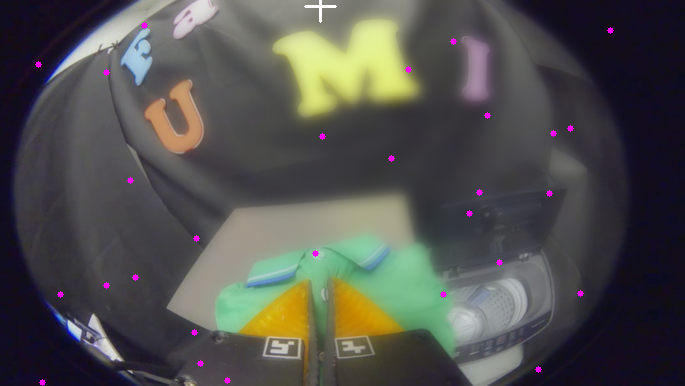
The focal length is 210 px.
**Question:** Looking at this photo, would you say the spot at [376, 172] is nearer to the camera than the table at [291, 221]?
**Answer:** no

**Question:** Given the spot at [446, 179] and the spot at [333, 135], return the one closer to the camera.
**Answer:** the spot at [333, 135]

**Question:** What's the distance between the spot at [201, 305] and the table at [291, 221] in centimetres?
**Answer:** around 23.5cm

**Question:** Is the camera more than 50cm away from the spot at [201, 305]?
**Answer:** no

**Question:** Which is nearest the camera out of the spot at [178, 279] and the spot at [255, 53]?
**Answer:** the spot at [255, 53]

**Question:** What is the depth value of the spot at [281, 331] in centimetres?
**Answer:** around 7.2cm

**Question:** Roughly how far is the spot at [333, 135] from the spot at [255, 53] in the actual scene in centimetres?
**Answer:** around 38.8cm

